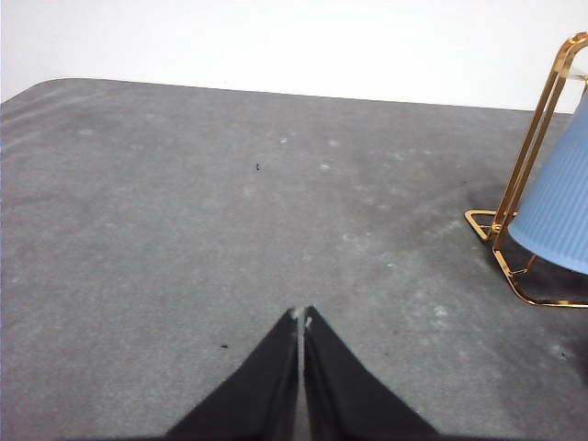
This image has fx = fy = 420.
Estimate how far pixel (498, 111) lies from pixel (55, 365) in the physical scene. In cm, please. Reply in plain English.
approx 73.1 centimeters

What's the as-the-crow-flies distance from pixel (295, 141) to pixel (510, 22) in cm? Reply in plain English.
41.0 centimeters

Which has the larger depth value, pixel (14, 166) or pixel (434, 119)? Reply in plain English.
Pixel (434, 119), it's more distant.

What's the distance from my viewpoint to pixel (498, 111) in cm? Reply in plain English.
I'd estimate 72.1 centimeters.

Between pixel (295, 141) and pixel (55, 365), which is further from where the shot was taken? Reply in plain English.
Pixel (295, 141), I'd say.

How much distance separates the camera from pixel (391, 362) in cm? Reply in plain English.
It's 26.0 centimeters away.

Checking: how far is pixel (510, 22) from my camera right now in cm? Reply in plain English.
The camera is 65.7 centimeters from pixel (510, 22).

